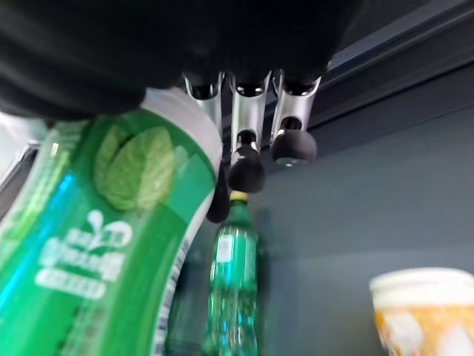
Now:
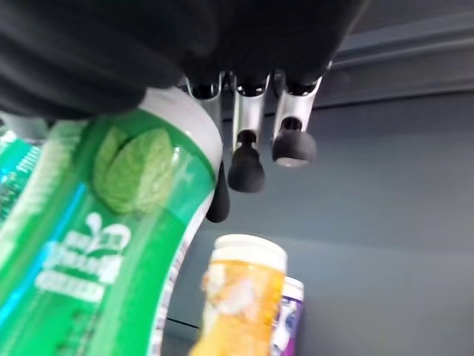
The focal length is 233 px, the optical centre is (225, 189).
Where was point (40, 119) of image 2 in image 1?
on the gripper
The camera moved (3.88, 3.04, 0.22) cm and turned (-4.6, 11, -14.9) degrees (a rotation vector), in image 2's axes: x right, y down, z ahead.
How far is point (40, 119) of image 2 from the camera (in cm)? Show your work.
Same point in image 1: it moves with the camera, so can't triangulate
Depth by eye ~ 6.6 cm
